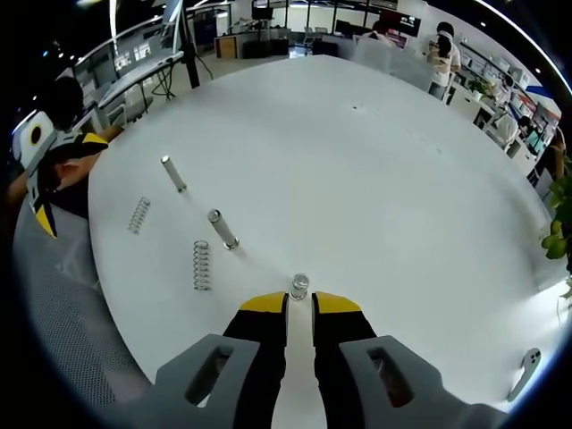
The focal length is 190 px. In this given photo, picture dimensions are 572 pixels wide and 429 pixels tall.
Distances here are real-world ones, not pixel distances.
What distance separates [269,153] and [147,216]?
8.06 inches

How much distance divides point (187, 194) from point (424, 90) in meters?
1.076

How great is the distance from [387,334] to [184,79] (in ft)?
13.348

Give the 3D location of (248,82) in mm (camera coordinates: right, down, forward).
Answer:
(-140, -395, 472)

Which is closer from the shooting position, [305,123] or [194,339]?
[194,339]

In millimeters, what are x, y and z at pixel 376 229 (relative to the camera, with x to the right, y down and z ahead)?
(98, 21, 210)

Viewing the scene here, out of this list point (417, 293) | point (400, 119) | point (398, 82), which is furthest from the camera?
point (398, 82)

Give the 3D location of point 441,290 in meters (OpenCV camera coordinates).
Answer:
(0.179, 0.095, 0.164)

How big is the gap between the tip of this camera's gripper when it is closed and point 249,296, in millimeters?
65

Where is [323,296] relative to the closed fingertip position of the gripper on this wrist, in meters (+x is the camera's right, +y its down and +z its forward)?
(0.013, -0.013, -0.025)

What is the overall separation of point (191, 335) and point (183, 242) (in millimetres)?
106

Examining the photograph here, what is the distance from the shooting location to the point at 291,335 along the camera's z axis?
0.147 m

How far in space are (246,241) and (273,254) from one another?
0.033m

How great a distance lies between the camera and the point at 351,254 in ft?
0.632

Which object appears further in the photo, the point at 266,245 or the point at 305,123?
the point at 305,123

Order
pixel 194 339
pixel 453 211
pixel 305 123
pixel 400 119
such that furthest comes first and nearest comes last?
pixel 400 119 → pixel 305 123 → pixel 453 211 → pixel 194 339

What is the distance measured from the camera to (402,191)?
24.5cm

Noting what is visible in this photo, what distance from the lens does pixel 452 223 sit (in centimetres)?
21.6

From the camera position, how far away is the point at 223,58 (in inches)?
137.07

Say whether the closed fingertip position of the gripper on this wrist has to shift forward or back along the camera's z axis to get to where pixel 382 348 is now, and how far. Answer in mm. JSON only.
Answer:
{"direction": "back", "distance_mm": 75}

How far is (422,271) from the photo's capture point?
0.179 meters

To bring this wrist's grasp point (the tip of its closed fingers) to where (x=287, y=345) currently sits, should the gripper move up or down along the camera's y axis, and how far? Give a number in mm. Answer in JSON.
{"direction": "down", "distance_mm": 59}

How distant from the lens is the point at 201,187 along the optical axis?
0.781ft

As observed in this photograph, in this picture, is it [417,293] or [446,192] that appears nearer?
[417,293]

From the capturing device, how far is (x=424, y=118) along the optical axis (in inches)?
16.33

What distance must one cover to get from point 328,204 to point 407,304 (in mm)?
151

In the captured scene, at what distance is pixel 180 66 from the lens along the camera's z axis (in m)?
3.208
